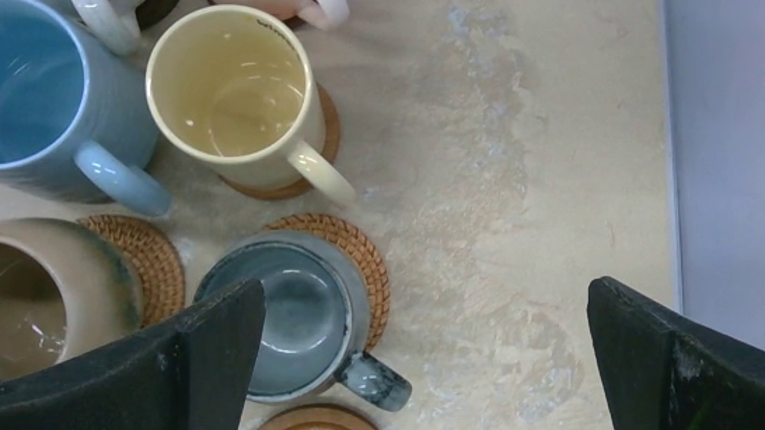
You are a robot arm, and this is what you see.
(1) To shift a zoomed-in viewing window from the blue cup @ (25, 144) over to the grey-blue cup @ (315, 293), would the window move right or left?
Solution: Right.
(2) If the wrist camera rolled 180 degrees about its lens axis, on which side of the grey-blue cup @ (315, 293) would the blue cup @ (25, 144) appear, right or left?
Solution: Right.
